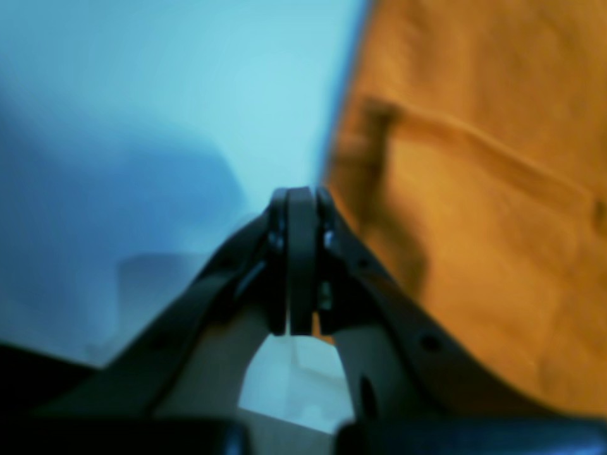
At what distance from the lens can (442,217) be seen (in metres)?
0.154

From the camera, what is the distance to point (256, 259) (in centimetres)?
8.9

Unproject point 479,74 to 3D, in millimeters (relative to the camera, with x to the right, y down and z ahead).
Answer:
(77, -67, 153)

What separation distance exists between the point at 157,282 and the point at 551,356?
19.4 centimetres

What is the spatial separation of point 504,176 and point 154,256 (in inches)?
6.47

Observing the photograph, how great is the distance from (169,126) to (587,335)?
21.9 cm

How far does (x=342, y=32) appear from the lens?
5.59 inches

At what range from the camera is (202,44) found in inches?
5.81

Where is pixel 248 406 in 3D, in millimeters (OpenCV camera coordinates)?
(-27, 88, 167)

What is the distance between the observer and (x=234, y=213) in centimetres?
15.5

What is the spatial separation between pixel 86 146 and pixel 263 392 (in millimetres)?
144

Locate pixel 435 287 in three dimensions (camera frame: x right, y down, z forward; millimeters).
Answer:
(60, 27, 158)

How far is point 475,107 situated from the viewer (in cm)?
15.6

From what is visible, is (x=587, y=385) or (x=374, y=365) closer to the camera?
(x=374, y=365)

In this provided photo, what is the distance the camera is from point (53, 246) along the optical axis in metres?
0.167

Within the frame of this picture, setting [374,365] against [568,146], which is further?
[568,146]

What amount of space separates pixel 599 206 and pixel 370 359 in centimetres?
14.7

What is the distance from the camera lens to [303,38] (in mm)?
144

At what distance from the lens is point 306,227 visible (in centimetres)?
9.7

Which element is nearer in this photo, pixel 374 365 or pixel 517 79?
pixel 374 365

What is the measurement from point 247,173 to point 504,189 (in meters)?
0.115
